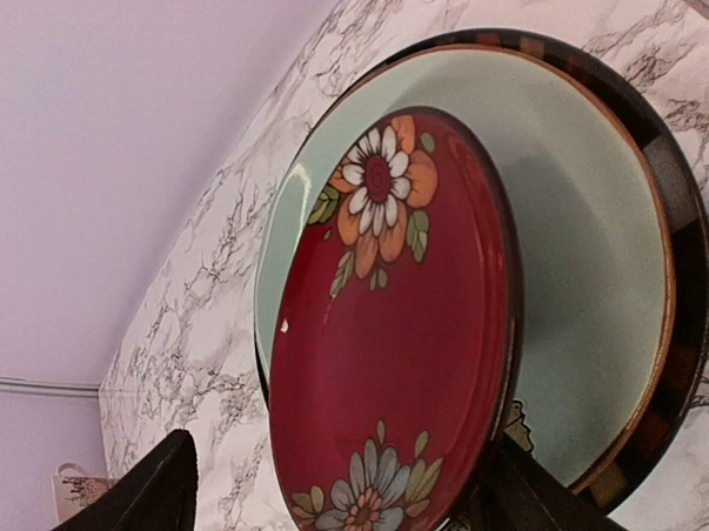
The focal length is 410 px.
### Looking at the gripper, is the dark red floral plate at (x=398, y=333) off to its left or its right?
The dark red floral plate at (x=398, y=333)? right.

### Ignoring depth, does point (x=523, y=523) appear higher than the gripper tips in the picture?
No.

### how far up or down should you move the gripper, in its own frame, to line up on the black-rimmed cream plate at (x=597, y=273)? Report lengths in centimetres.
Move the gripper 3.9 centimetres up.

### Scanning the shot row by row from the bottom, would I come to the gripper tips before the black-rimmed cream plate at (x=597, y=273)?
Yes.

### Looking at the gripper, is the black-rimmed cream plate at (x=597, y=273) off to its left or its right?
The black-rimmed cream plate at (x=597, y=273)? right.

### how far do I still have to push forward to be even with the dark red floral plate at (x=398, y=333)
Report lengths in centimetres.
3.3 centimetres or so.

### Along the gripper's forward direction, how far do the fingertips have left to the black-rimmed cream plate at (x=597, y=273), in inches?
That'd be 0.8 inches.

